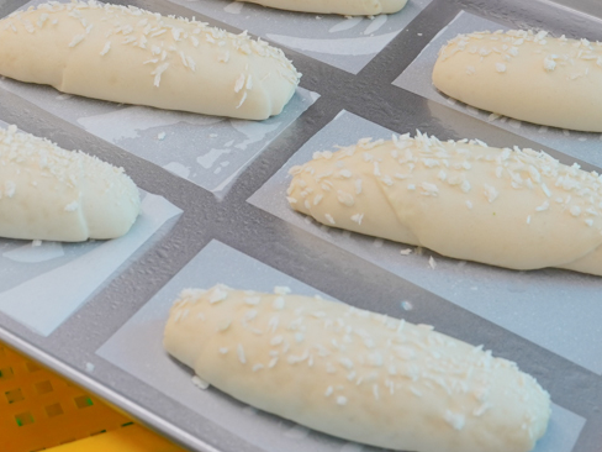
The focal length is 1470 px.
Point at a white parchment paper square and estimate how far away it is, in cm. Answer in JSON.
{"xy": [485, 289], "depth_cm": 60.7}
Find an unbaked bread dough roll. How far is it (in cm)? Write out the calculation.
Position in the image: (357, 374)
Endpoints: (168, 322), (545, 426)
Apparent size = √((545 − 168)² + (426 − 322)²) = 391 px
Actual size ≈ 14.8 cm
Depth = focal length × actual size / apparent size = 1470 × 14.8 / 391 = 55.6 cm
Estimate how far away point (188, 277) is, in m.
0.61
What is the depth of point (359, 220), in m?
0.62
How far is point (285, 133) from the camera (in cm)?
67.6
